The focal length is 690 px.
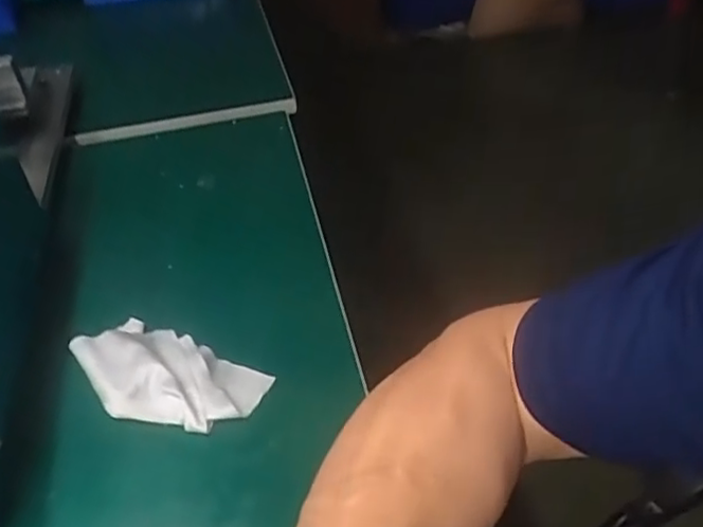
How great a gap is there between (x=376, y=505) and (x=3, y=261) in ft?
1.151

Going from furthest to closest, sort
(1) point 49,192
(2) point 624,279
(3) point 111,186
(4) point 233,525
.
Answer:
1. (3) point 111,186
2. (1) point 49,192
3. (4) point 233,525
4. (2) point 624,279

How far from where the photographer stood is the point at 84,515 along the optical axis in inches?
14.91

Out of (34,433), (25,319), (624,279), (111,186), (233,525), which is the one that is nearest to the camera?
(624,279)

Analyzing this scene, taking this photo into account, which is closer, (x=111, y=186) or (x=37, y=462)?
(x=37, y=462)

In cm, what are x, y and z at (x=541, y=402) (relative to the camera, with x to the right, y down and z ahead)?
(9.6, 7.0, 34.8)

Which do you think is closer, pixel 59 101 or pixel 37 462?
pixel 37 462

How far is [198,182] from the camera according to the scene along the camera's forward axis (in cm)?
63.9

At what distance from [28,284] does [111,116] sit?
0.830 m

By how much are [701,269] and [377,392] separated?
0.537 feet

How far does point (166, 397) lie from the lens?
424 millimetres

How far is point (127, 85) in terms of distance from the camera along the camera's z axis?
1.234 metres

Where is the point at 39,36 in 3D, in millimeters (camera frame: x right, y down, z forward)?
(-506, -368, 1110)

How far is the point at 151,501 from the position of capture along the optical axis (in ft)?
1.272

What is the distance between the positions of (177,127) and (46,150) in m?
0.156

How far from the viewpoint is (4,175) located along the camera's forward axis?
0.525 meters

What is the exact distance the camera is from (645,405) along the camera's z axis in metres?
0.315

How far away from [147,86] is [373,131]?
0.707 metres

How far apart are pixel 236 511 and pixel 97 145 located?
0.453 meters

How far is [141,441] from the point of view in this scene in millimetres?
416

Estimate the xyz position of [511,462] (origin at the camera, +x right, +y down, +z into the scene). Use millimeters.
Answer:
(79, 98, 340)

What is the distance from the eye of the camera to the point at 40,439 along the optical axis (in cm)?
42.3
